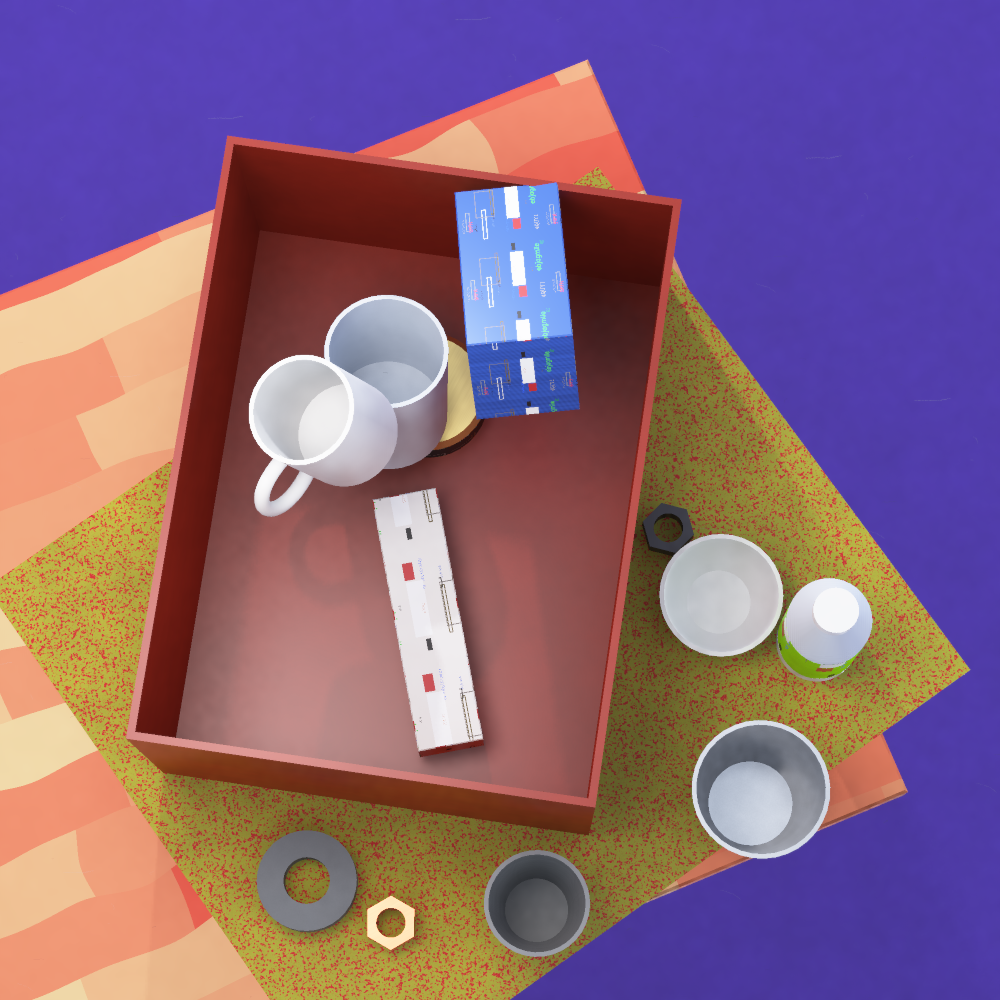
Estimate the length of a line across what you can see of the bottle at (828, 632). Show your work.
Physical span ≈ 5.6 cm
Opposite edges: (786, 611), (861, 648)
Span in pixels = √((861 - 786)² + (648 - 611)²) = 84 px
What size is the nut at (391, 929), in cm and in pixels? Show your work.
Physical span ≈ 3.7 cm
Opposite edges: (391, 896), (391, 950)
Span in pixels = 950 - 896 = 54 px
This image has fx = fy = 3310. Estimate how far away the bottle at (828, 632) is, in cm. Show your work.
Distance from the camera = focal length · physical span / span in pixels = 3310 · 5.6 / 84 = 220.7 cm
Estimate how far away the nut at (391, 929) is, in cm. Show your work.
Distance from the camera = focal length · physical span / span in pixels = 3310 · 3.7 / 54 = 226.8 cm
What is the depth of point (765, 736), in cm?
223.2
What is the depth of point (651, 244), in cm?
225.5
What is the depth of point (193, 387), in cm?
213.6
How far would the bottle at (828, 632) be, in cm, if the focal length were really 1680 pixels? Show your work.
Distance from the camera = focal length · physical span / span in pixels = 1680 · 5.6 / 84 = 112.0 cm
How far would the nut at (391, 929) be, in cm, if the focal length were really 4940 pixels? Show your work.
Distance from the camera = focal length · physical span / span in pixels = 4940 · 3.7 / 54 = 338.5 cm
